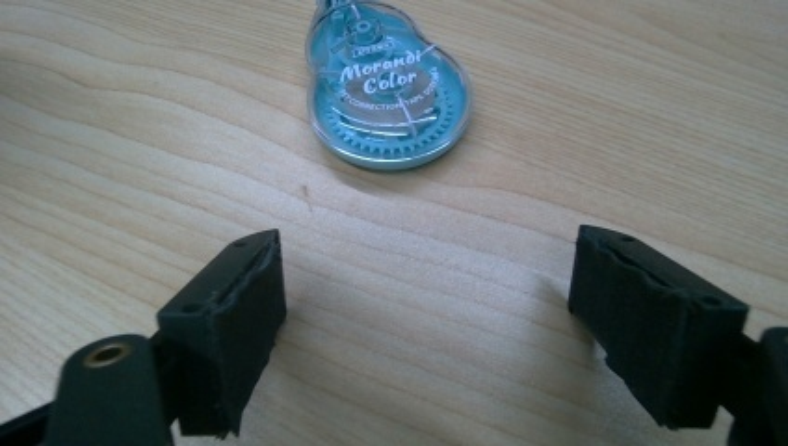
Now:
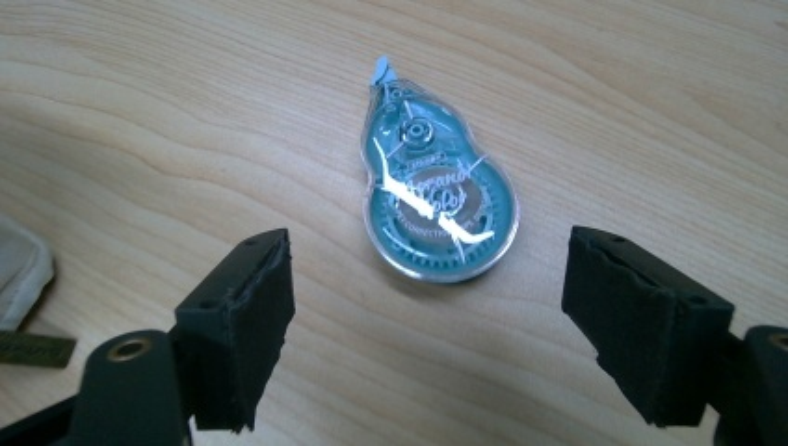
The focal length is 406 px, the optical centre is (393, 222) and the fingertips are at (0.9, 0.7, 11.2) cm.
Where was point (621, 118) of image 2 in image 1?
[572, 32]
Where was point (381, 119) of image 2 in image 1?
[327, 23]
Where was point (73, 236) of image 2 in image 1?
out of view
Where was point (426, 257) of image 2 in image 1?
[376, 145]
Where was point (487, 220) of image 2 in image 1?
[441, 111]
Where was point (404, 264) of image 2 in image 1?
[352, 152]
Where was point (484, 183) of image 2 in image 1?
[436, 80]
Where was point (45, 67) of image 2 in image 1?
out of view
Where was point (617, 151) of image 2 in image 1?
[571, 58]
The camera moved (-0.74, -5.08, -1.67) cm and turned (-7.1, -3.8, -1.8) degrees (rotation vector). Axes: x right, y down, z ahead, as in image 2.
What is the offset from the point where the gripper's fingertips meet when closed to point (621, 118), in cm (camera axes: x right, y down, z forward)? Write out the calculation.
Same point in image 1: (572, 32)
Lens distortion: small
Without the rotation = (572, 32) rotated by (7.1, 3.8, 1.8) degrees = (627, -35)
Disparity in y = -35 − 118 = -153 px
Pixels from centre = -35 − 222 = -257 px
Depth = (focal length × move down − pixels from centre × move ahead) / disparity = (406 × (-5.08) − (-257) × (-1.67)) / (-153) = (-2062.48 − 429.19) / (-153) = -2491.67 / (-153) = 16.3 cm
Right of the camera = (x − centre x) × depth / focal length = (621 − 393) × 16.3 / 406 = 9.2 cm
Down from the camera = (y − centre y) × depth / focal length = (118 − 222) × 16.3 / 406 = -4.2 cm
Offset = (right, down, depth) − fingertips = (9.2, -4.2, 16.3) − (0.9, 0.7, 11.2) = (8.3, -4.9, 5.1) cm
Between the fingers? no
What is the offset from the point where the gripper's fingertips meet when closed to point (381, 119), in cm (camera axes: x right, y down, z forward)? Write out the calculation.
Same point in image 1: (327, 23)
Lens distortion: small
Without the rotation = (327, 23) rotated by (7.1, 3.8, 1.8) degrees = (358, -43)
Disparity in y = -43 − 119 = -162 px
Pixels from centre = -43 − 222 = -265 px
Depth = (focal length × move down − pixels from centre × move ahead) / disparity = (406 × (-5.08) − (-265) × (-1.67)) / (-162) = (-2062.48 − 442.55) / (-162) = -2505.03 / (-162) = 15.5 cm
Right of the camera = (x − centre x) × depth / focal length = (381 − 393) × 15.5 / 406 = -0.5 cm
Down from the camera = (y − centre y) × depth / focal length = (119 − 222) × 15.5 / 406 = -3.9 cm
Offset = (right, down, depth) − fingertips = (-0.5, -3.9, 15.5) − (0.9, 0.7, 11.2) = (-1.4, -4.6, 4.3) cm
Between the fingers? no
